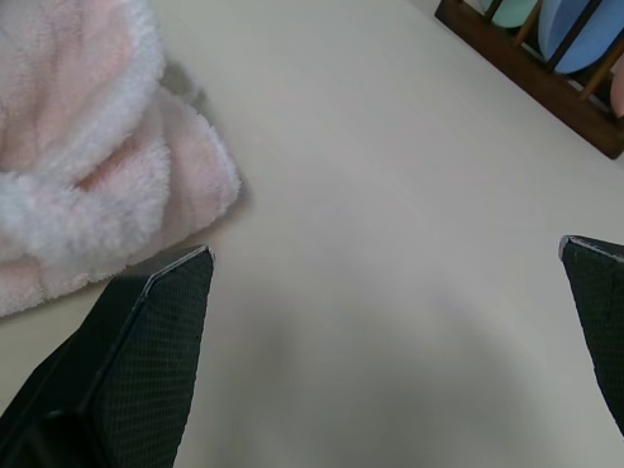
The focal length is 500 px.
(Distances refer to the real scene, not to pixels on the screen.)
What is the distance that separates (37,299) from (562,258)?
0.135 meters

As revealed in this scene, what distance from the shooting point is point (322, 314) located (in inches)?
6.90

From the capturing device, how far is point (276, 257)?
0.613ft

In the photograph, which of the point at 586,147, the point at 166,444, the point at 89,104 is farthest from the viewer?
the point at 586,147

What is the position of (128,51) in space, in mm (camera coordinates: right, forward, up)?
(-53, 147, 53)

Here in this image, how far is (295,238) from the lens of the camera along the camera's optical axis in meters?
0.198

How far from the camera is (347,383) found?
160 mm

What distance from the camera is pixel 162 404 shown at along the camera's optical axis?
76 millimetres

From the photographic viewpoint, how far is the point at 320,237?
0.668 ft

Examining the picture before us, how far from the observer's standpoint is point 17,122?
0.492 feet

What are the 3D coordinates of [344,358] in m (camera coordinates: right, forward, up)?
(0.011, 0.166, -0.041)

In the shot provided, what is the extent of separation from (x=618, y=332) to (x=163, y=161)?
0.414 ft

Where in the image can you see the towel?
(53, 157)

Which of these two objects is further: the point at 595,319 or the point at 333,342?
the point at 333,342

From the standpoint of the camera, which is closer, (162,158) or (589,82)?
(162,158)

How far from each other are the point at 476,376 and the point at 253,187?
0.373 feet

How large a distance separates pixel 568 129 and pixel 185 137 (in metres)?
0.316

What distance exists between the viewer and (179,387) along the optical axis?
8.2 cm
